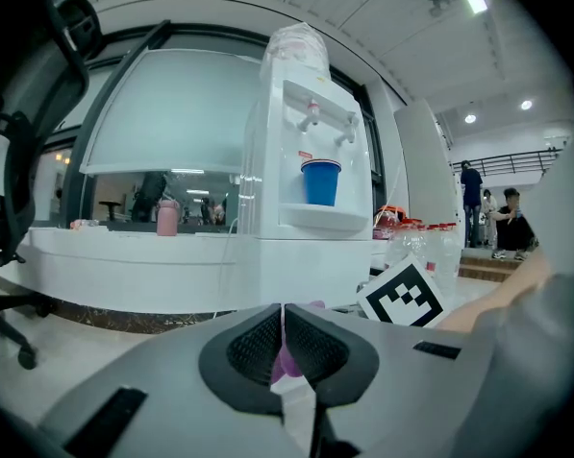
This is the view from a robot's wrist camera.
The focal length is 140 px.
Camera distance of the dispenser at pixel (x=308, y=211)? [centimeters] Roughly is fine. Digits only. 23
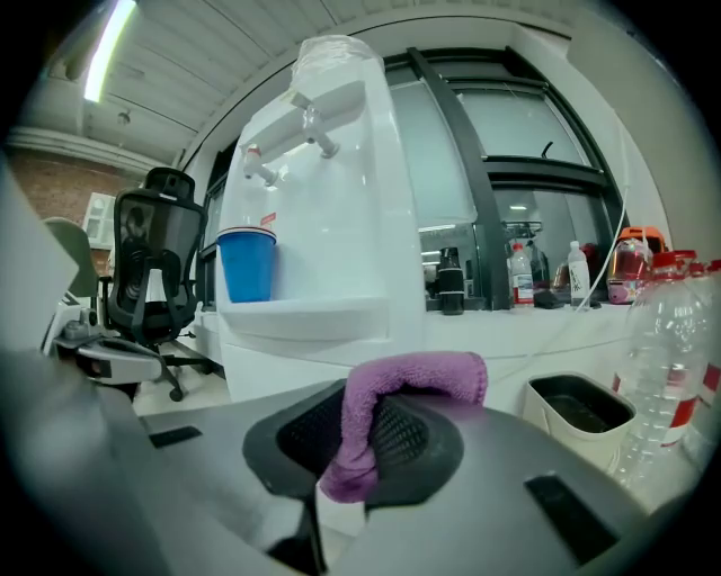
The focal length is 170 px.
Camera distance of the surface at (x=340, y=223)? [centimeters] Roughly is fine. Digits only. 17
